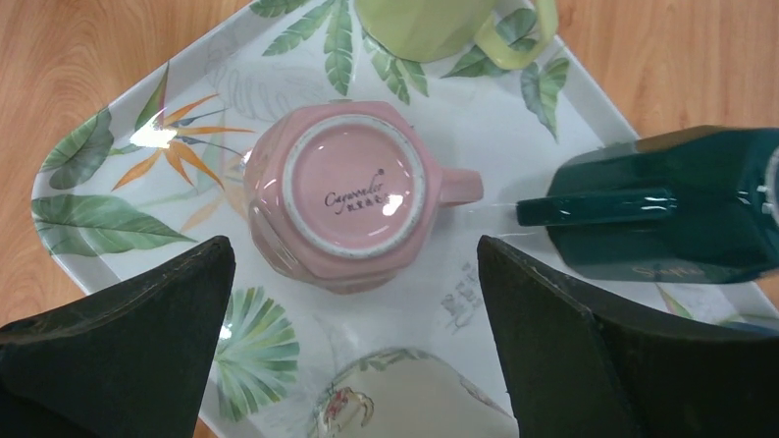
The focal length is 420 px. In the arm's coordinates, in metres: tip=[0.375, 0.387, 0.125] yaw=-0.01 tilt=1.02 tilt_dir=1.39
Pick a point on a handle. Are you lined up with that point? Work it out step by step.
Handle: pixel (630, 204)
Where the gripper would land if lowered straight down: (342, 250)
Offset right in the image: about 0.142 m
Offset up in the image: about 0.020 m
Image right, in the arm's axes = (cos(yaw), sin(yaw)) = (cos(-0.01), sin(-0.01)) = (1.000, -0.010)
Image up, in the arm's axes = (-sin(yaw), cos(yaw)) = (0.010, 1.000)
Move = offset right * image right + offset up * image up = 0.142 * (1.000, -0.010) + 0.020 * (0.010, 1.000) = (0.142, 0.019) m
New position = tip + move = (0.375, 0.387) + (0.142, 0.019) = (0.517, 0.406) m
Length of the move = sqrt(0.142^2 + 0.019^2) = 0.143 m
Lined up (within 0.02 m)? 0.143 >= 0.02, so no
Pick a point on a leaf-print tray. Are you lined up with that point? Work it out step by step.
Leaf-print tray: pixel (138, 194)
Where the gripper would land if lowered straight down: (342, 250)
Offset right in the image: about -0.091 m
Offset up in the image: about 0.030 m
Image right, in the arm's axes = (cos(yaw), sin(yaw)) = (cos(-0.01), sin(-0.01)) = (1.000, -0.010)
Image up, in the arm's axes = (-sin(yaw), cos(yaw)) = (0.010, 1.000)
Move = offset right * image right + offset up * image up = -0.091 * (1.000, -0.010) + 0.030 * (0.010, 1.000) = (-0.091, 0.031) m
New position = tip + move = (0.375, 0.387) + (-0.091, 0.031) = (0.284, 0.418) m
Length of the move = sqrt((-0.091)^2 + 0.031^2) = 0.096 m
Lined up (within 0.02 m)? 0.096 >= 0.02, so no
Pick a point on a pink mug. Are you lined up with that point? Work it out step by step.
Pink mug: pixel (349, 187)
Where the gripper would land if lowered straight down: (342, 250)
Offset right in the image: about 0.000 m
Offset up in the image: about 0.021 m
Image right, in the arm's axes = (cos(yaw), sin(yaw)) = (cos(-0.01), sin(-0.01)) = (1.000, -0.010)
Image up, in the arm's axes = (-sin(yaw), cos(yaw)) = (0.010, 1.000)
Move = offset right * image right + offset up * image up = 0.000 * (1.000, -0.010) + 0.021 * (0.010, 1.000) = (0.000, 0.021) m
New position = tip + move = (0.375, 0.387) + (0.000, 0.021) = (0.375, 0.408) m
Length of the move = sqrt(0.000^2 + 0.021^2) = 0.021 m
Lined up (within 0.02 m)? 0.021 >= 0.02, so no
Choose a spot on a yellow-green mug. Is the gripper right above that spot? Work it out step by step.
Yellow-green mug: pixel (425, 6)
Where the gripper would land if lowered straight down: (342, 250)
Offset right in the image: about 0.051 m
Offset up in the image: about 0.122 m
Image right, in the arm's axes = (cos(yaw), sin(yaw)) = (cos(-0.01), sin(-0.01)) = (1.000, -0.010)
Image up, in the arm's axes = (-sin(yaw), cos(yaw)) = (0.010, 1.000)
Move = offset right * image right + offset up * image up = 0.051 * (1.000, -0.010) + 0.122 * (0.010, 1.000) = (0.052, 0.121) m
New position = tip + move = (0.375, 0.387) + (0.052, 0.121) = (0.427, 0.508) m
Length of the move = sqrt(0.052^2 + 0.121^2) = 0.132 m
Lined up (within 0.02 m)? 0.132 >= 0.02, so no
